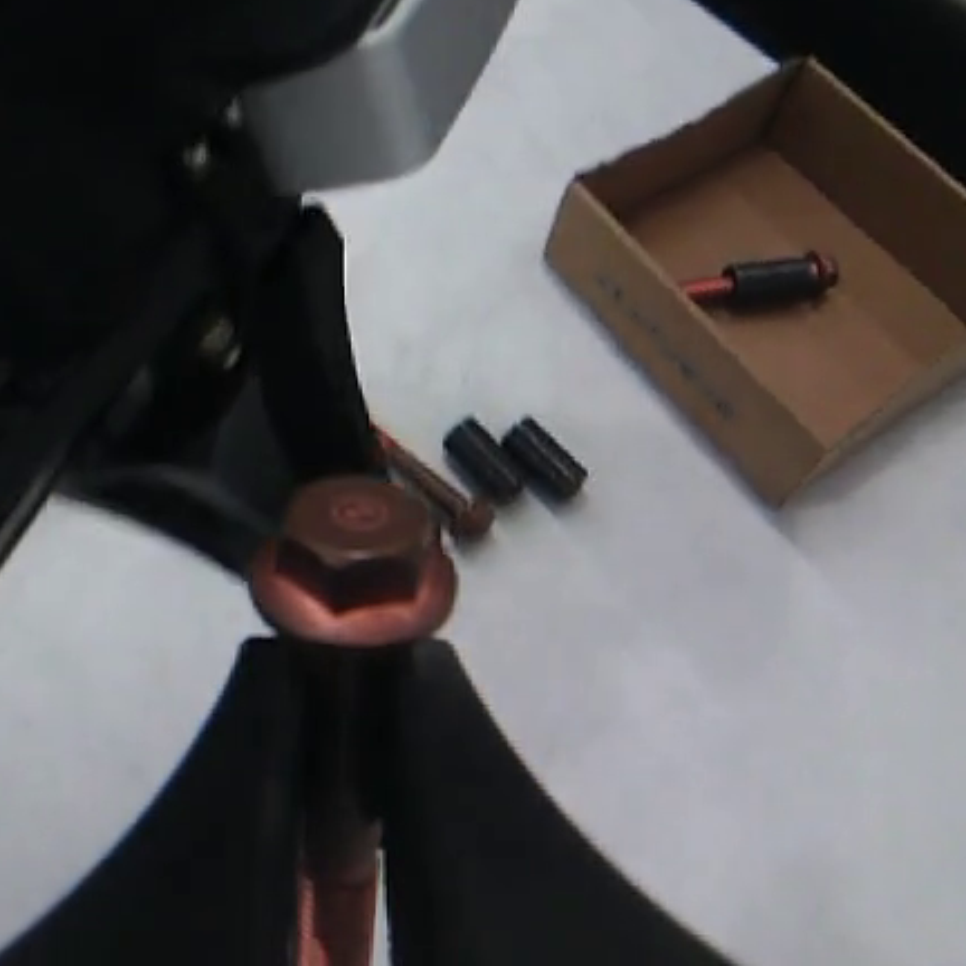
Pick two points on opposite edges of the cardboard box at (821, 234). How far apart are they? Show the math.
Real span ~ 15.6 cm
Endpoints: (657, 385), (915, 148)
Span in the image = sqrt((915 - 657)**2 + (385 - 148)**2) = 350 px
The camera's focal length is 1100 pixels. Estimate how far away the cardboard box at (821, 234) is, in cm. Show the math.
Depth = focal length * real span / span in the image = 1100 * 15.6 / 350 = 49.0 cm
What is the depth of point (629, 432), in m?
0.460
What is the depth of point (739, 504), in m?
0.444
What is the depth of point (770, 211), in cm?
52.1
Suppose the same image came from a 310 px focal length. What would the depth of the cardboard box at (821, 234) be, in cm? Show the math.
Depth = focal length * real span / span in the image = 310 * 15.6 / 350 = 13.8 cm
